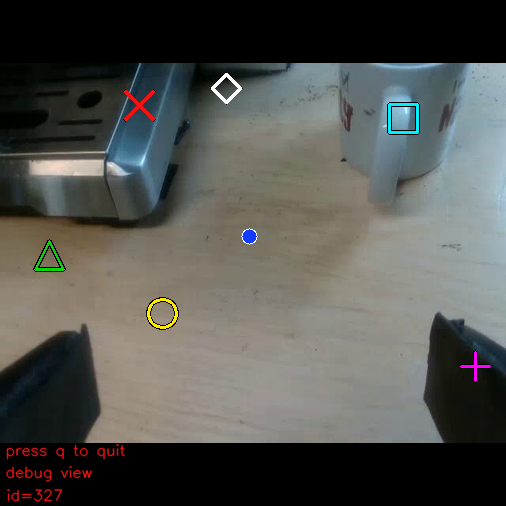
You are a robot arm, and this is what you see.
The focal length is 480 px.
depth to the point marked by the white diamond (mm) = 425
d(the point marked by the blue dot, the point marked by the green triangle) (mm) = 149
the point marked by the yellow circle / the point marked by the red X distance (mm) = 150
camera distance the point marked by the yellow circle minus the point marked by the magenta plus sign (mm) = 229
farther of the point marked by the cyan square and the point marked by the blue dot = point marked by the blue dot
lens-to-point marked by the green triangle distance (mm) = 359
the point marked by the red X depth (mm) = 346
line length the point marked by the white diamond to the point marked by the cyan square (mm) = 203
